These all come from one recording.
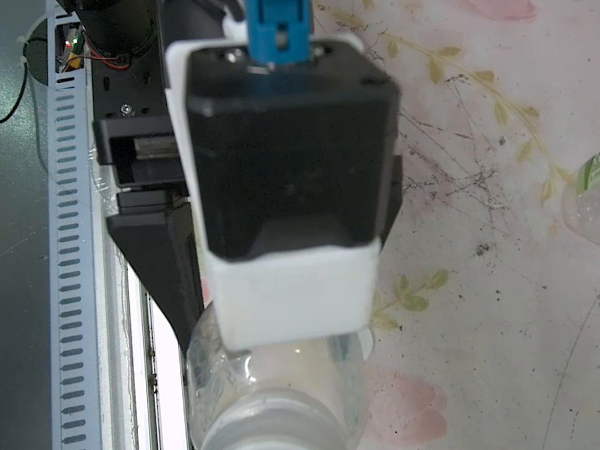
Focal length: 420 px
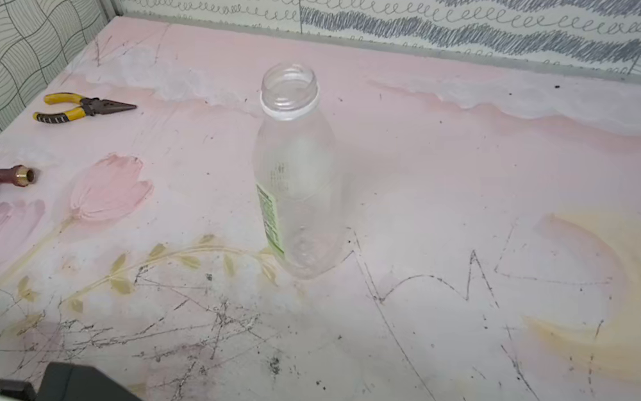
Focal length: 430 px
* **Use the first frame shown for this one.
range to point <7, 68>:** 18 inches
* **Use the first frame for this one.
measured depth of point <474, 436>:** 13 inches
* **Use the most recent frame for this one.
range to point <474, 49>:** 25 inches
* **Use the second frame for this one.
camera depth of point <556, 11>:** 23 inches
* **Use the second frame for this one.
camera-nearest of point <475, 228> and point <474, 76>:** point <475, 228>
